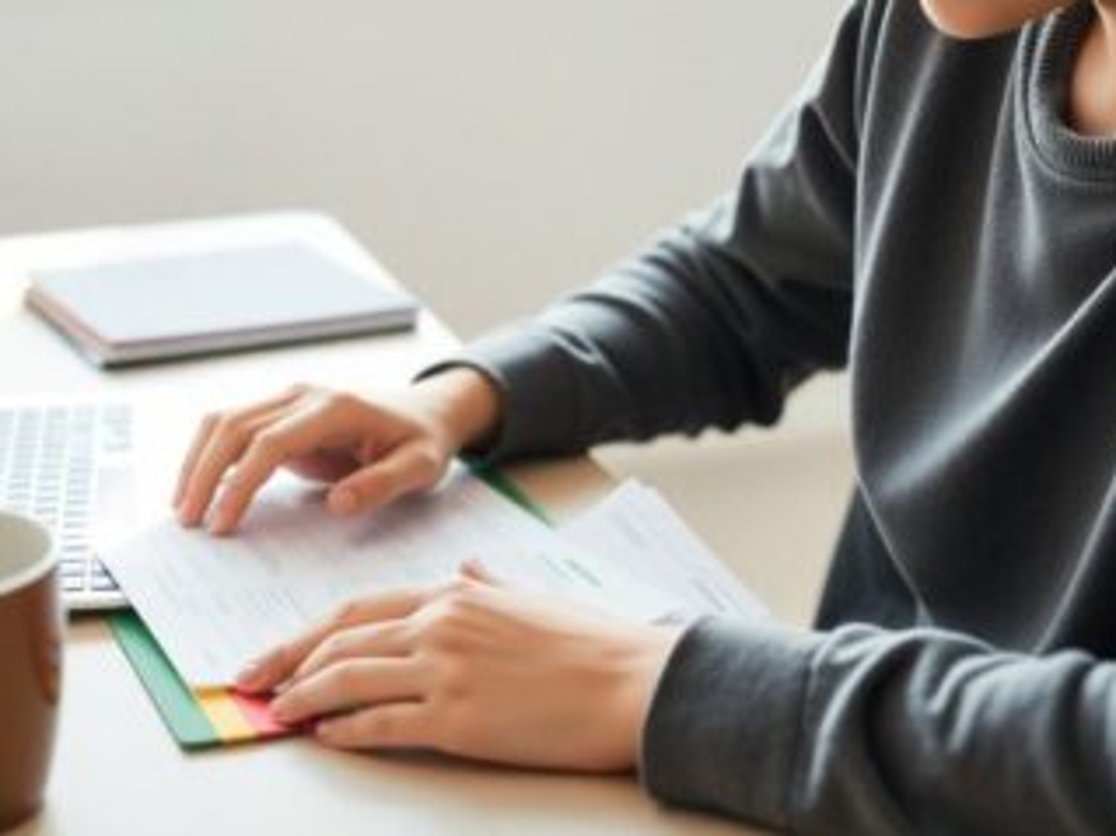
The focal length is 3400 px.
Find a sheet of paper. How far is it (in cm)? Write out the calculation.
Pixel: (334, 564)
Edge pixels: (124, 585), (669, 599)
Apparent span = √((669 - 124)² + (599 - 585)²) = 545 px
True span ≈ 24.7 cm
Depth = focal length × true span / apparent span = 3400 × 24.7 / 545 = 154.1 cm
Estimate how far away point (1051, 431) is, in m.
1.507
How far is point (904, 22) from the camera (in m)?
1.661
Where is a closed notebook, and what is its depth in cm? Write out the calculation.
Pixel: (215, 302)
Edge pixels: (36, 309), (411, 299)
Apparent span = √((411 - 36)² + (309 - 299)²) = 375 px
True span ≈ 20.6 cm
Depth = focal length × true span / apparent span = 3400 × 20.6 / 375 = 186.8 cm
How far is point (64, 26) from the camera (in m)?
2.514
